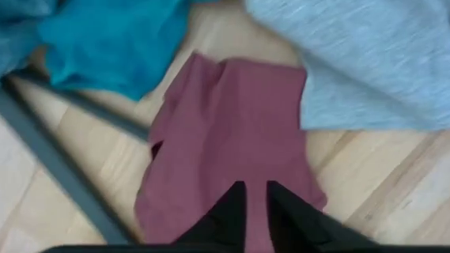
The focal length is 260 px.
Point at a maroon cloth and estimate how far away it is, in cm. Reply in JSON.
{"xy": [225, 127], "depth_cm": 16.5}
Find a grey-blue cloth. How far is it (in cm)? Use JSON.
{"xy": [376, 44], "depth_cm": 15.2}
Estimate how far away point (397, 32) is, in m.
0.15
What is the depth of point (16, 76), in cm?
19.9
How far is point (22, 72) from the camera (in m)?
0.20
